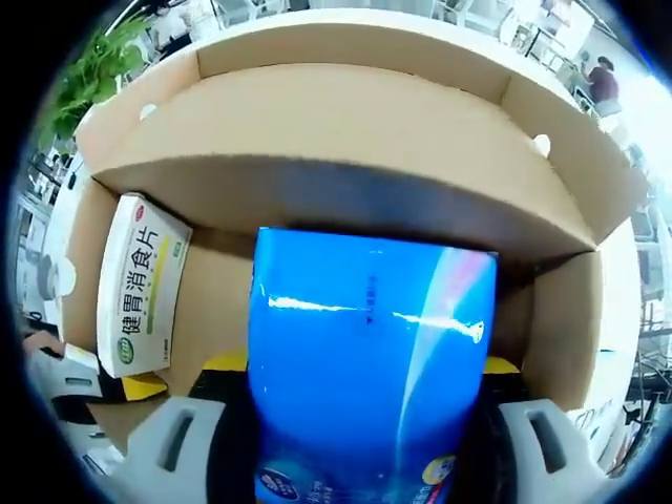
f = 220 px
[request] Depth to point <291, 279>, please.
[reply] approx. 7.2 cm
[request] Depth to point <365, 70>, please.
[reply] approx. 11.0 cm
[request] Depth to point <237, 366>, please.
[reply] approx. 7.9 cm
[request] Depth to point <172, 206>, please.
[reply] approx. 10.3 cm
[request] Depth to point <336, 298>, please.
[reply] approx. 7.0 cm
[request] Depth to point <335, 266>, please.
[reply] approx. 7.3 cm
